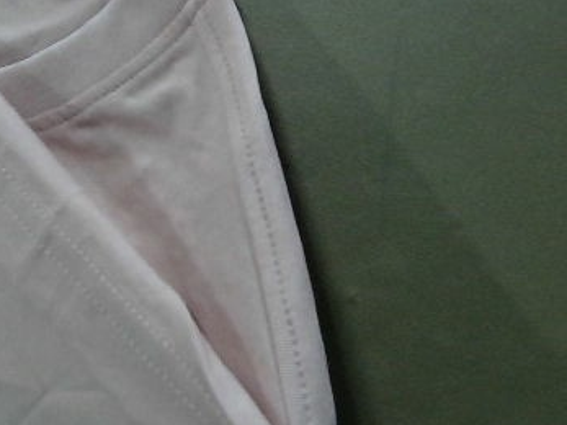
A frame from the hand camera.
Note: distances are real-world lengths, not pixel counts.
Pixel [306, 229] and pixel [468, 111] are 4.9 centimetres apart.
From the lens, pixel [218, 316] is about 18.7 centimetres away.
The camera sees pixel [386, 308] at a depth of 19.3 centimetres.
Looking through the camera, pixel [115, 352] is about 18.9 centimetres away.
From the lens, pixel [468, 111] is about 18.7 centimetres away.
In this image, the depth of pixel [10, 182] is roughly 19.2 centimetres.
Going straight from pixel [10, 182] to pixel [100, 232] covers 3.1 centimetres.
